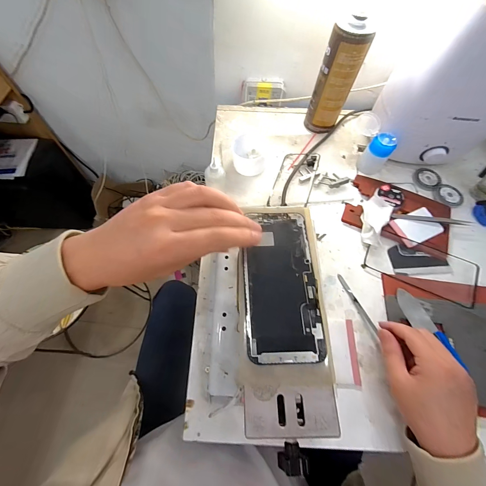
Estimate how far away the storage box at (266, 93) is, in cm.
57.7
